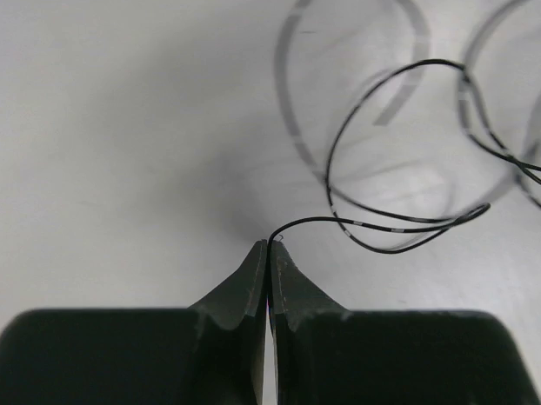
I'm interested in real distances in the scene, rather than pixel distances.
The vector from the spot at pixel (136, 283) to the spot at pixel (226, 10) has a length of 13 centimeters.
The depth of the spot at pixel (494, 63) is 12 centimeters.
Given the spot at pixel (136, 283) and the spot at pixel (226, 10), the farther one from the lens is the spot at pixel (136, 283).
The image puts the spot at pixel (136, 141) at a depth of 15 centimeters.
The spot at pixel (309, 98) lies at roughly 13 centimeters from the camera.
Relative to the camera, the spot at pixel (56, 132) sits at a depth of 15 centimeters.
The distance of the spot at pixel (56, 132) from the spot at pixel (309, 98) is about 11 centimeters.
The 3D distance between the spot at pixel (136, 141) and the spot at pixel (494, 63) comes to 14 centimeters.
